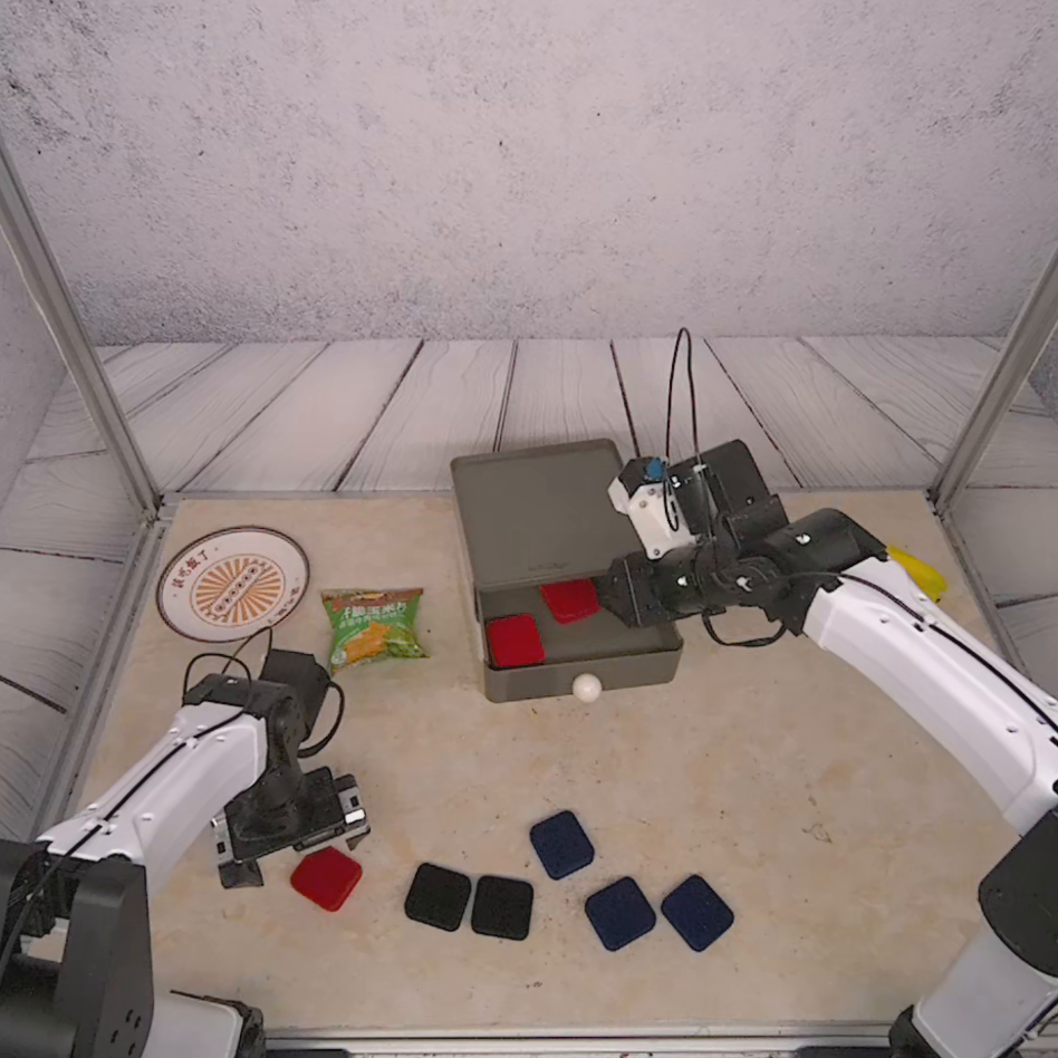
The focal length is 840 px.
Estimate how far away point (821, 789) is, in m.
0.943
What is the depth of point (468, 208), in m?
0.953
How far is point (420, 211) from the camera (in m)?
0.954
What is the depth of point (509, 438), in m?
1.202
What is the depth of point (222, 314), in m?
1.051
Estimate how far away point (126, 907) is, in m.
0.431
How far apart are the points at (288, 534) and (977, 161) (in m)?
0.941
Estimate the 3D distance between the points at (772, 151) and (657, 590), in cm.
52.7
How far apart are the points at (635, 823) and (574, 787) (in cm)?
7.6
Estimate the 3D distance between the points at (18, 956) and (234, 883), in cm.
29.2
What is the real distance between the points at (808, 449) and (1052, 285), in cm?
34.8
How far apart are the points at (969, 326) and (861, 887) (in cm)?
70.0
